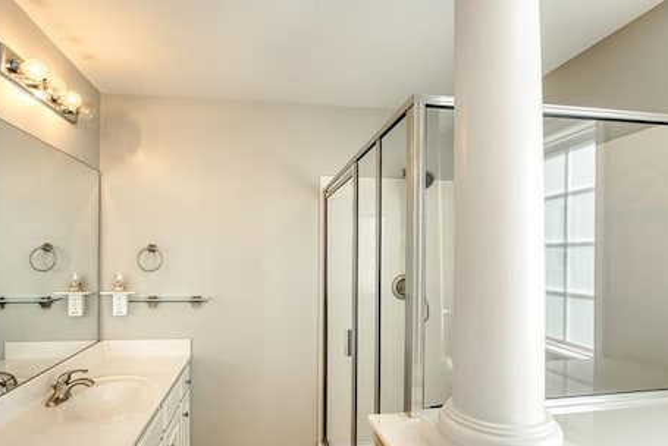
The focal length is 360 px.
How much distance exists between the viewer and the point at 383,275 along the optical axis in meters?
1.40

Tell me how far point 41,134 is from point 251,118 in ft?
4.02

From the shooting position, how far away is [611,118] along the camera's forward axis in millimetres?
1415

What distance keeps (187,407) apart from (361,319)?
53.5 inches

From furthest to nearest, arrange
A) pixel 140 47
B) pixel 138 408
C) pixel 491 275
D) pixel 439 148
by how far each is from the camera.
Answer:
pixel 140 47 > pixel 138 408 > pixel 439 148 > pixel 491 275

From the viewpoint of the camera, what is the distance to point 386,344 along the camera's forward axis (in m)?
1.36

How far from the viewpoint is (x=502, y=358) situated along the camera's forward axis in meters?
0.77

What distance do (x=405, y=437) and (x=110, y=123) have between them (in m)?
2.53

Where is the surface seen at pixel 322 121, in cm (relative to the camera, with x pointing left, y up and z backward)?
(10, 72, -265)

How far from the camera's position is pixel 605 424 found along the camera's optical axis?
107cm

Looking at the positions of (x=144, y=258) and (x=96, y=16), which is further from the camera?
(x=144, y=258)

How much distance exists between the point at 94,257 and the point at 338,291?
1.58m

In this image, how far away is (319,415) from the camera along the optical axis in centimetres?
245

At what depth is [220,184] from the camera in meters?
2.46

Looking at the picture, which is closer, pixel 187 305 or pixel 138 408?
pixel 138 408

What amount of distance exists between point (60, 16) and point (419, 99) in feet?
5.51

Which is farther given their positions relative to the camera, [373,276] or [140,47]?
[140,47]

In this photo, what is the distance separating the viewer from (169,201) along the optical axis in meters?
2.38

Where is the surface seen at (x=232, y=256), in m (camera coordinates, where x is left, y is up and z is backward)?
(0.71, -0.24, -2.44)

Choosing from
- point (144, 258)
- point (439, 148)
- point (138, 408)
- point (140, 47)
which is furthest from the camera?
point (144, 258)

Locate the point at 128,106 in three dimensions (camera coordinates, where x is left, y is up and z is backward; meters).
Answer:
(1.38, 0.77, -2.39)

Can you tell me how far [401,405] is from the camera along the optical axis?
1.18 meters

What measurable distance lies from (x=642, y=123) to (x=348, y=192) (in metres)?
1.23
